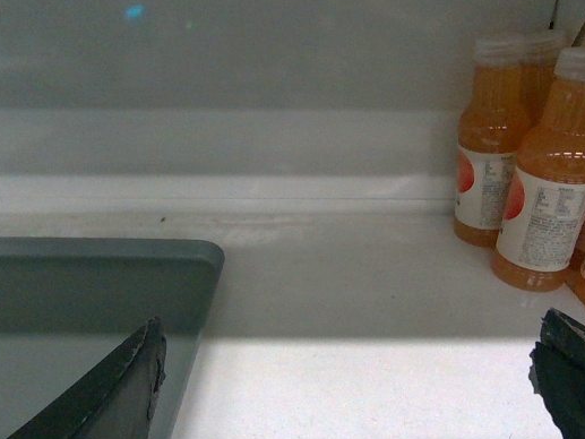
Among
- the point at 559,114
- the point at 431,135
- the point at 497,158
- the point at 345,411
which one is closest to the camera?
the point at 345,411

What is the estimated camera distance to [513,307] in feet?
1.233

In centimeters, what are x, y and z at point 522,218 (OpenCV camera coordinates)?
(19.2, -0.1, 37.1)

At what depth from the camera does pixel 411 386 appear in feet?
1.000

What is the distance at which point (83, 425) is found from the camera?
0.069m

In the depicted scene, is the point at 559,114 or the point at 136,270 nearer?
the point at 559,114

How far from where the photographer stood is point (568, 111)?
0.336 meters

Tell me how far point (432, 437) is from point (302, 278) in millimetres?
183

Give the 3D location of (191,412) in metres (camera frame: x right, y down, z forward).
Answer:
(-0.065, 0.124, 0.291)

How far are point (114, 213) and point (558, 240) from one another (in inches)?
17.87

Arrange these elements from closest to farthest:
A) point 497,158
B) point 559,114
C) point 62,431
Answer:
point 62,431
point 559,114
point 497,158

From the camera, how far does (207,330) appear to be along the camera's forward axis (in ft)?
1.171

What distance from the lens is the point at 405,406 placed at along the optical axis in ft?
0.954

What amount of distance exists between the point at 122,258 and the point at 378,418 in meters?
0.283

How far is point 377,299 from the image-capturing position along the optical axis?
390 mm

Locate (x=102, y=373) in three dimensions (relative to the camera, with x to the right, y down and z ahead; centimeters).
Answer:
(-3.3, 2.7, 8.0)

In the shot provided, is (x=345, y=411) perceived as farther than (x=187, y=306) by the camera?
No

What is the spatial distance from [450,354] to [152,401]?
287mm

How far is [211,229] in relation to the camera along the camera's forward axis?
1.625 feet

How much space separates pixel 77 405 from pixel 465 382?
11.52 inches

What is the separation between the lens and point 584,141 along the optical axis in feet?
1.101

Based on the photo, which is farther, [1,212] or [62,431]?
[1,212]

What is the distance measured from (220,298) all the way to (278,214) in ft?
0.506
